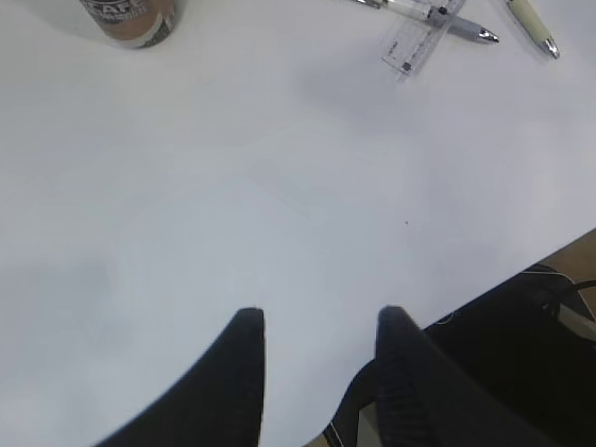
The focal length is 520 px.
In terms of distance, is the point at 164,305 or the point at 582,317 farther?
the point at 582,317

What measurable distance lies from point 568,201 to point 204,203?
10.26 inches

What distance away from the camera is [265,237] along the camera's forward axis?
36.8cm

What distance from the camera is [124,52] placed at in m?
0.378

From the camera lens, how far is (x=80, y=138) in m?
0.372

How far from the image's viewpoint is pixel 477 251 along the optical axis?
1.212ft

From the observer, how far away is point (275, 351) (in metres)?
0.361

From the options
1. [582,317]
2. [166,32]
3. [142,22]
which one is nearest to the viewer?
[142,22]

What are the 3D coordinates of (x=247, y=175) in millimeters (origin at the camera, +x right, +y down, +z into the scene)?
(-36, -34, 372)

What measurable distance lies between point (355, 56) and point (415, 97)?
0.053 m

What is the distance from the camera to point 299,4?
0.383 m

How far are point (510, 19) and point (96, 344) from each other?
376mm

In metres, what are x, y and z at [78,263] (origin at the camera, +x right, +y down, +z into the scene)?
(-0.150, 0.027, 0.364)

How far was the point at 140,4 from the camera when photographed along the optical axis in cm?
32.2

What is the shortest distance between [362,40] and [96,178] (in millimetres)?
215

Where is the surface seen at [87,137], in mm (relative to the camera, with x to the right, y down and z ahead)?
(-148, -61, 372)

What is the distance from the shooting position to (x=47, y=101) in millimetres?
374

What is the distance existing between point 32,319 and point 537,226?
354mm

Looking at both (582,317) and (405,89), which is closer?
(405,89)

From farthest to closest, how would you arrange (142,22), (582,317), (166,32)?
(582,317)
(166,32)
(142,22)

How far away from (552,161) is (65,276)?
13.87 inches

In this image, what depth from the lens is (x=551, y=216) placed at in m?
0.372
